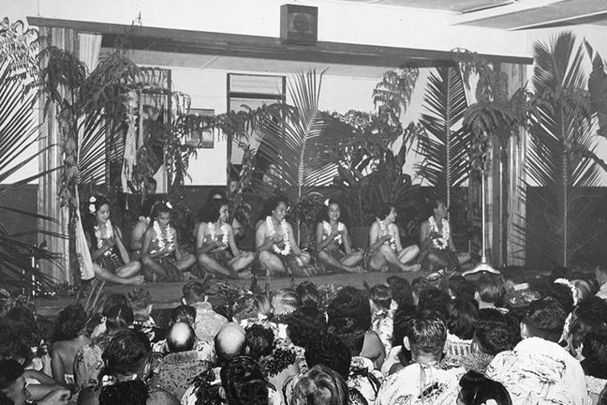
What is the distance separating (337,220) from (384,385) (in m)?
6.38

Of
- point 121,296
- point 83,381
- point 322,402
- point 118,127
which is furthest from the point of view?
point 118,127

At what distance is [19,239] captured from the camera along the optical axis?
26.4 ft

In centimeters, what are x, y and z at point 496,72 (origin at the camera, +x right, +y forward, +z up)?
(228, 1005, 153)

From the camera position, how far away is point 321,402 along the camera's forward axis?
9.75 ft

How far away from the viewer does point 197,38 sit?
8.86 m

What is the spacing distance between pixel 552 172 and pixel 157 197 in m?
4.46

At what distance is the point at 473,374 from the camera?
3.11m

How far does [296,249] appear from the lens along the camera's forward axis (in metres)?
9.40

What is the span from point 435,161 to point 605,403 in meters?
7.62

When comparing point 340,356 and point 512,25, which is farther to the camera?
point 512,25

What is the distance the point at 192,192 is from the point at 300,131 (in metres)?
2.49

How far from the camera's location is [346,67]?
12062 millimetres

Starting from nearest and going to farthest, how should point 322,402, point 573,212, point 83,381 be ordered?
point 322,402, point 83,381, point 573,212

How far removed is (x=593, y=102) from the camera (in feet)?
32.2

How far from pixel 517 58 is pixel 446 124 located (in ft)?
4.41

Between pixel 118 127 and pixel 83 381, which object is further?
pixel 118 127

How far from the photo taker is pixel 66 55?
7.74 metres

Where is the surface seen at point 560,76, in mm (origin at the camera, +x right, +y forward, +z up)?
(3038, 10062, 1489)

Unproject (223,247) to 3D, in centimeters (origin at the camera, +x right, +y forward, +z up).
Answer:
(-85, 905, -48)

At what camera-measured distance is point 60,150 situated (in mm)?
8055

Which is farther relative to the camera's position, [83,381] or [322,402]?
[83,381]

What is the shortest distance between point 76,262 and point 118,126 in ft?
4.44
